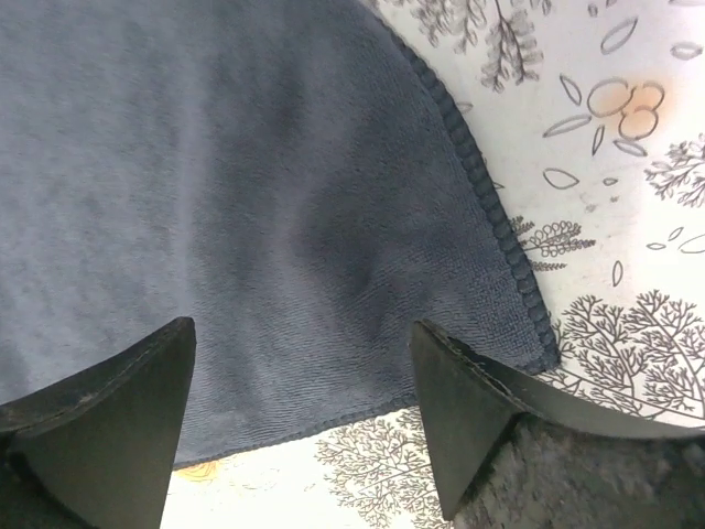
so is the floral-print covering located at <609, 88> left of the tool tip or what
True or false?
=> false
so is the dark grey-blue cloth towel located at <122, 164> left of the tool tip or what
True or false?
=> true
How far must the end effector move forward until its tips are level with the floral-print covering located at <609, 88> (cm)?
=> roughly 3.1 centimeters
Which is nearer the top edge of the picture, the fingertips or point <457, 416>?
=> the fingertips
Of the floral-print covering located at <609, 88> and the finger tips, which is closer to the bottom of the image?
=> the finger tips
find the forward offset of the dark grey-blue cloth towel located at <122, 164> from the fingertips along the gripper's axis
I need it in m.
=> roughly 0.077 meters
